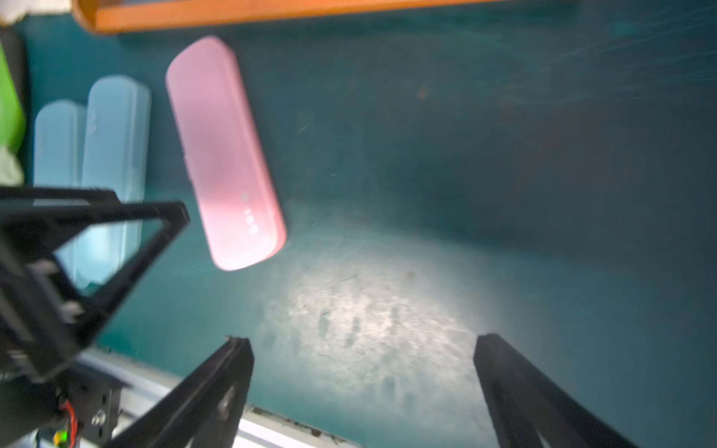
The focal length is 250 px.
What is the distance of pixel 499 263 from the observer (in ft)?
0.648

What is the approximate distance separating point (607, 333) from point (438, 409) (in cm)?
13.4

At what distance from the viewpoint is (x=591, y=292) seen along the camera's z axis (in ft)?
0.597

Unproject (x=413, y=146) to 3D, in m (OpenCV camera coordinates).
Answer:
(0.049, -0.056, 0.217)

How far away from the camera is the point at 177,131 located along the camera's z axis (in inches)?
11.02

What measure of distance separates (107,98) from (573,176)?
0.469 m

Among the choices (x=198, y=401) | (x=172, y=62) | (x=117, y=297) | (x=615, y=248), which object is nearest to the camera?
(x=198, y=401)

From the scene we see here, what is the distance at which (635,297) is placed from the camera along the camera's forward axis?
0.576 ft

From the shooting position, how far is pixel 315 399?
0.760 feet

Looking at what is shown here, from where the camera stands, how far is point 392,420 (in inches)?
8.41

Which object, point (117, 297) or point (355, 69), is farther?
point (355, 69)

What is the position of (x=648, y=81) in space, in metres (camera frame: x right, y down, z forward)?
(0.208, -0.089, 0.178)

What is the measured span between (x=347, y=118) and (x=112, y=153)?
0.891 feet

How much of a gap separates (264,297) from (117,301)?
13.5 cm

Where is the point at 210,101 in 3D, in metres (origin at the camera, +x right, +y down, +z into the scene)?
(-0.148, -0.108, 0.254)

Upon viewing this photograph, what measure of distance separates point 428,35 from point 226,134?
0.205 metres

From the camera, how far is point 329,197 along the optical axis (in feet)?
0.768

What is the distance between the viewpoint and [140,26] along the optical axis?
274 mm

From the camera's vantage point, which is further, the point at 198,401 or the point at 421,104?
the point at 421,104

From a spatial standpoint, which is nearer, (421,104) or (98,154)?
(421,104)

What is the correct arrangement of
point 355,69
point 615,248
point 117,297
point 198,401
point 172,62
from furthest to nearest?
point 172,62 > point 355,69 > point 615,248 > point 117,297 > point 198,401

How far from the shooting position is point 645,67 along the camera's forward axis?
179 millimetres

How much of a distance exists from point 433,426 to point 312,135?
25.8 cm
